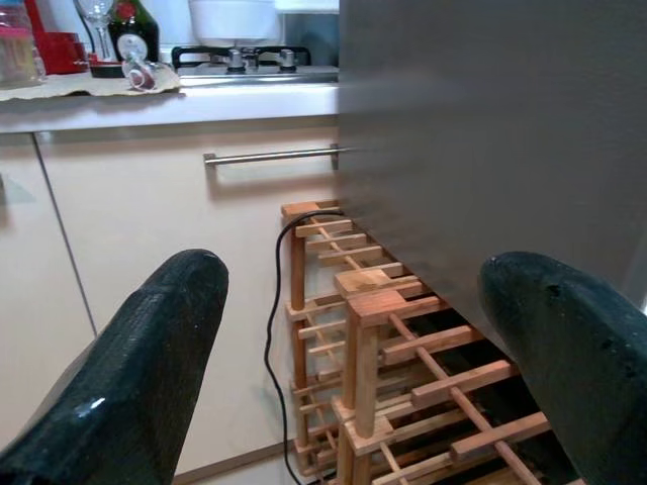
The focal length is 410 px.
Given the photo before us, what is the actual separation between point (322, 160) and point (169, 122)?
222 millimetres

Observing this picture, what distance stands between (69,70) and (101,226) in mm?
418

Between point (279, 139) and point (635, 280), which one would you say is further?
point (279, 139)

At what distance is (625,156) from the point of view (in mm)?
219

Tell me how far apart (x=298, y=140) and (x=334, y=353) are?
32.2 cm

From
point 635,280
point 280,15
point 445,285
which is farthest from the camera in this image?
point 280,15

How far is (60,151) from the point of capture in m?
0.499

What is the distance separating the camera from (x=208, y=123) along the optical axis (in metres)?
0.540

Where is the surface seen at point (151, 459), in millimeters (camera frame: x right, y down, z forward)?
(-26, 35, 64)

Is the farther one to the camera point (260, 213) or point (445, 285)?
point (260, 213)

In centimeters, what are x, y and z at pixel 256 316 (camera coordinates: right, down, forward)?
(-11.3, 14.0, 70.9)

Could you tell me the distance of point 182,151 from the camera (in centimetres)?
54.6

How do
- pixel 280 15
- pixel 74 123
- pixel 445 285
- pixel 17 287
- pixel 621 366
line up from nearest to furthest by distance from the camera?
1. pixel 621 366
2. pixel 445 285
3. pixel 74 123
4. pixel 17 287
5. pixel 280 15

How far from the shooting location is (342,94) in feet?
1.788

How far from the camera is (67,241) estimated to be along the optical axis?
54.9 centimetres

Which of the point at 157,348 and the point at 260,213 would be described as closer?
the point at 157,348

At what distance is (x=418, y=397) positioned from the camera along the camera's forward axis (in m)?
0.311

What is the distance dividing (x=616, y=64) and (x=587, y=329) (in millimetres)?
212

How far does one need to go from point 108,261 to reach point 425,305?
43.6cm

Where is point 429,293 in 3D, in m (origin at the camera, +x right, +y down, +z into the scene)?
(0.115, 0.062, 0.439)

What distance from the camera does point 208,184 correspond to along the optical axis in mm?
579

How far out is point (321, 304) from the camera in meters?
0.713

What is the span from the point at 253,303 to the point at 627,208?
565mm
